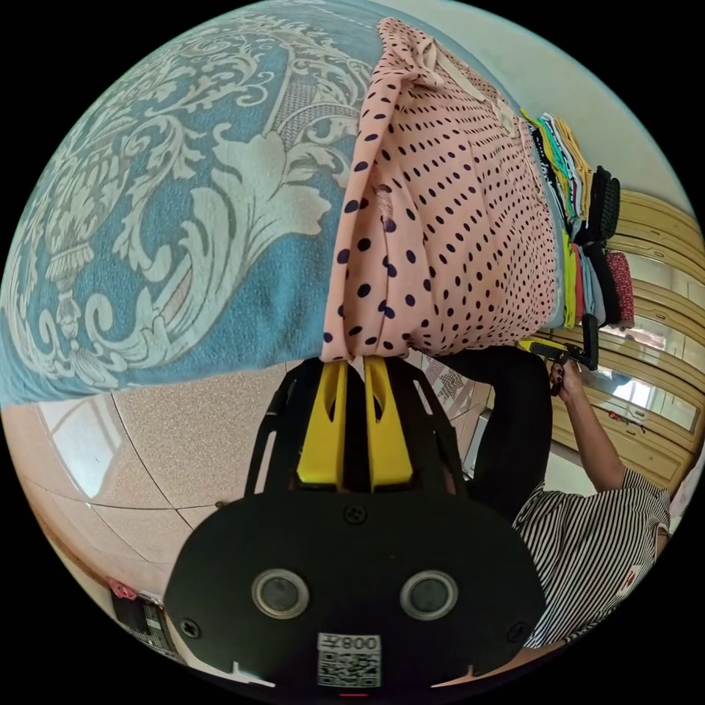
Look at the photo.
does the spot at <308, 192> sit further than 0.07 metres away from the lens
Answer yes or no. yes
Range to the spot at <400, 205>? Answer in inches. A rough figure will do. 5
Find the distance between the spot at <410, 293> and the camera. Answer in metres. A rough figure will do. 0.14
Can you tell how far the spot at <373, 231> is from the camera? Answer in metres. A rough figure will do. 0.12
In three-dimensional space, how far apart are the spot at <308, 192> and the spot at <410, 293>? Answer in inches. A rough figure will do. 4
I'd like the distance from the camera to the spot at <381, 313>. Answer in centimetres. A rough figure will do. 15
